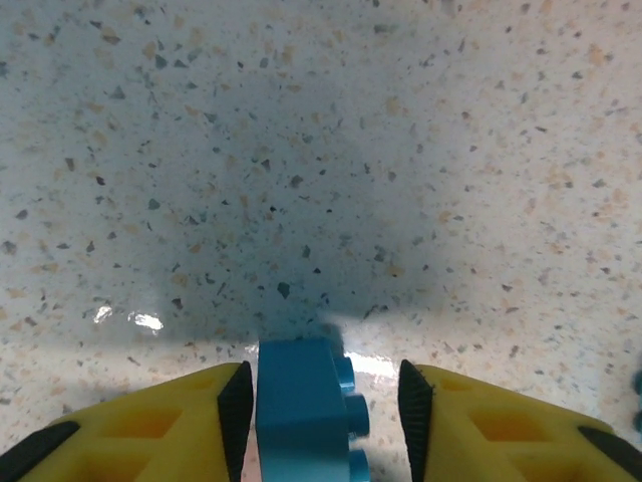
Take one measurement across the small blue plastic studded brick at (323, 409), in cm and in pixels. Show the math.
Actual span ≈ 2.5 cm
Edges: (256, 411), (367, 409)
Apparent span = sqrt((367 - 256)^2 + (411 - 409)^2) = 111 px
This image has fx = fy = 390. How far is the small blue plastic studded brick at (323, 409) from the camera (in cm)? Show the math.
Depth = focal length * actual span / apparent span = 390 * 2.5 / 111 = 8.8 cm
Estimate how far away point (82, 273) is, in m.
0.097
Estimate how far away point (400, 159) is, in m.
0.098
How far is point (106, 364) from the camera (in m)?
0.104
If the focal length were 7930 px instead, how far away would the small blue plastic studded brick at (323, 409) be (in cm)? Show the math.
Depth = focal length * actual span / apparent span = 7930 * 2.5 / 111 = 178.6 cm
